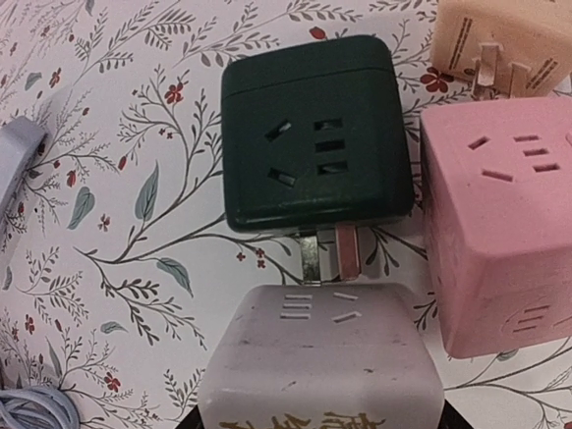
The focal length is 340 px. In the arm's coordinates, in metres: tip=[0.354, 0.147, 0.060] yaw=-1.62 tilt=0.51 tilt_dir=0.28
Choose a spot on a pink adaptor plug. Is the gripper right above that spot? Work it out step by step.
Pink adaptor plug: pixel (527, 174)
Going straight down, the gripper lands at: (319, 406)
Error right in the picture: about 0.055 m
Error up in the picture: about 0.065 m
Picture right, in the arm's axes = (cos(yaw), sin(yaw)) = (cos(-1.62), sin(-1.62)) = (-0.049, -0.999)
Picture up, in the arm's axes = (-sin(yaw), cos(yaw)) = (0.999, -0.049)
Move = error right * picture right + error up * picture up = 0.055 * (-0.049, -0.999) + 0.065 * (0.999, -0.049) = (0.062, -0.058) m
Goal = tip + move = (0.354, 0.147) + (0.062, -0.058) = (0.416, 0.089) m
Distance to move = sqrt(0.062^2 + (-0.058)^2) = 0.085 m
Lined up (within 0.02 m)? 0.085 >= 0.02, so no
